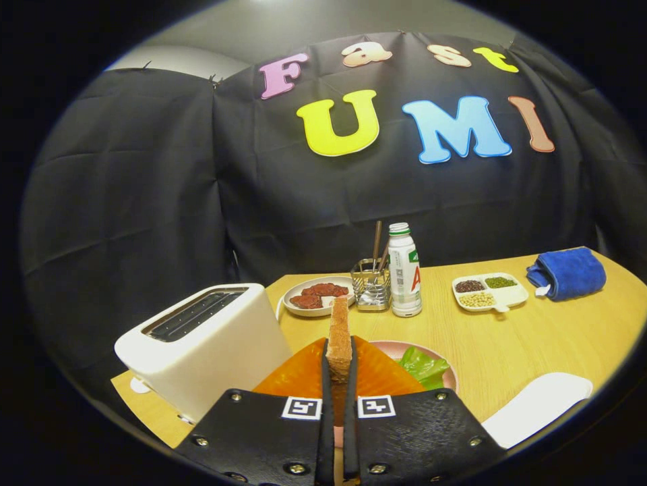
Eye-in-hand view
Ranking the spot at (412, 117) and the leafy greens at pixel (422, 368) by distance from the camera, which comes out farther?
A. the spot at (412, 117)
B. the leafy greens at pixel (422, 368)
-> A
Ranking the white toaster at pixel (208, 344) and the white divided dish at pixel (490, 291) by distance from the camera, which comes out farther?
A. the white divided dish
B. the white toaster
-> A
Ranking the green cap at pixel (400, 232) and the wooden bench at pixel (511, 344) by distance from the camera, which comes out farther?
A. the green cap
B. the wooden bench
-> A
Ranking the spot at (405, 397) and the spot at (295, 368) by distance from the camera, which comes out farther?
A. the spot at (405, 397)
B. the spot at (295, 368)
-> B
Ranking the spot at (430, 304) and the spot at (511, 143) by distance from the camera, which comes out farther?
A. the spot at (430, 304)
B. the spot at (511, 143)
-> B
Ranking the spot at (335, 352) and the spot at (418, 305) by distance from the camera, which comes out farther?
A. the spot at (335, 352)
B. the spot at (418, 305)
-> B
